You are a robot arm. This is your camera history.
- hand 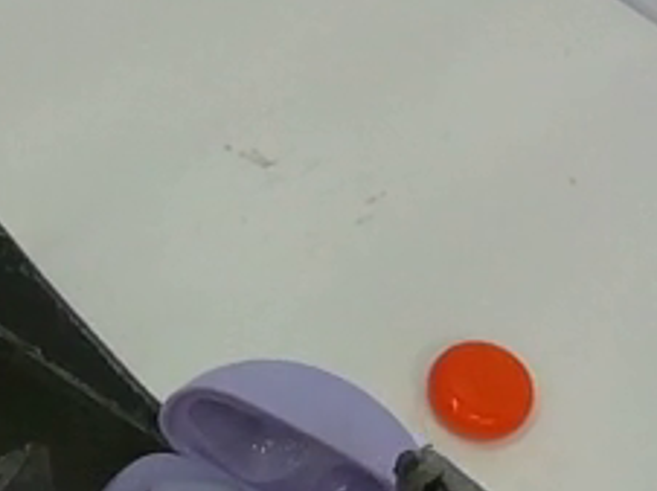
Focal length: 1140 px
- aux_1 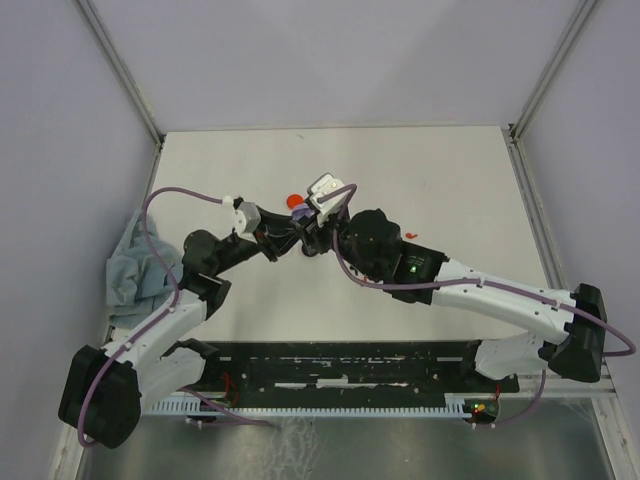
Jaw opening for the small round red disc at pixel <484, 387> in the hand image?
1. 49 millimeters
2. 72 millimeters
1.
